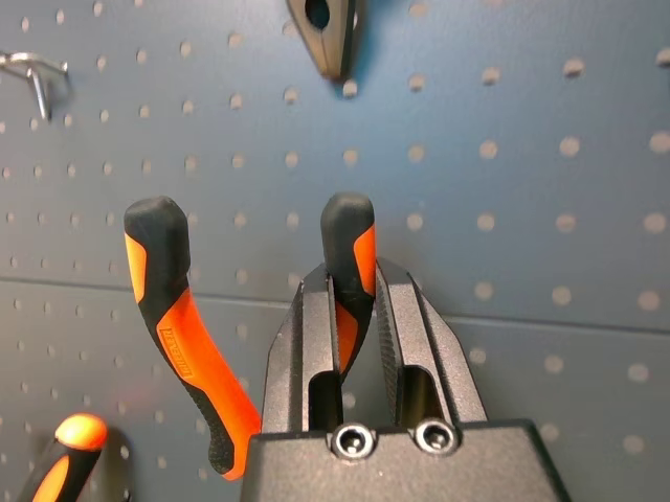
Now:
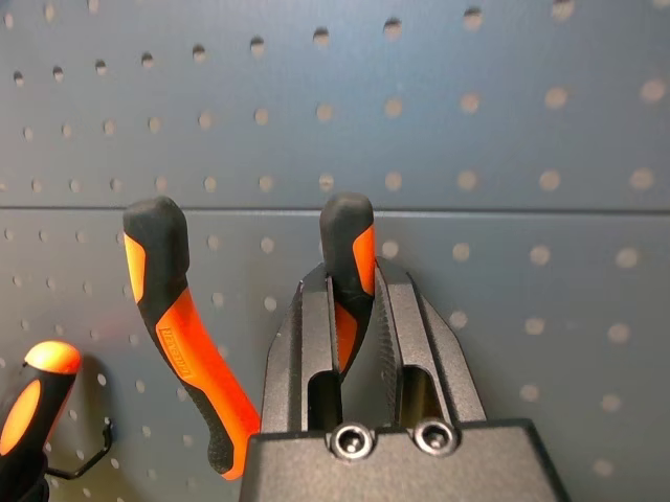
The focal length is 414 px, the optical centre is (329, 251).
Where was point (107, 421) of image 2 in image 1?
[126, 495]
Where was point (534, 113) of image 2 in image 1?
[545, 229]
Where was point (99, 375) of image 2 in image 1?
[123, 448]
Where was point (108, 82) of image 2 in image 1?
[150, 177]
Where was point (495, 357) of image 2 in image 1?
hidden
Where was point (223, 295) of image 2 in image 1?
[248, 378]
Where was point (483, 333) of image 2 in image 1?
hidden
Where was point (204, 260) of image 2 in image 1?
[232, 345]
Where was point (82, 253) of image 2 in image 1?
[114, 330]
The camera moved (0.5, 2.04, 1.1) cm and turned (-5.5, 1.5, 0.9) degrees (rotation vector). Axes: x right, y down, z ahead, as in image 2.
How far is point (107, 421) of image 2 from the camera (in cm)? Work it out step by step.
Match in image 1: (126, 495)
Lens distortion: small
With the camera's turn undone = (126, 495) rotated by (5.5, -1.5, -0.9) degrees = (126, 450)
Parallax in y = 450 - 421 = 29 px
Pixels from centre = 450 - 251 = 199 px
Depth = (focal length * move down - pixels from centre * move ahead) / parallax = (414 * 2.04 - 199 * 1.1) / 29 = (844.56 - 218.9) / 29 = 625.66 / 29 = 21.6 cm
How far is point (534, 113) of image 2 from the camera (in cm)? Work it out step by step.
Match in image 1: (545, 229)
Lens distortion: small
With the camera's turn undone = (545, 229) rotated by (5.5, -1.5, -0.9) degrees = (533, 186)
Parallax in y = 186 - 113 = 73 px
Pixels from centre = 186 - 251 = -65 px
Depth = (focal length * move down - pixels from centre * move ahead) / parallax = (414 * 2.04 - (-65) * 1.1) / 73 = (844.56 - (-71.5)) / 73 = 916.06 / 73 = 12.5 cm
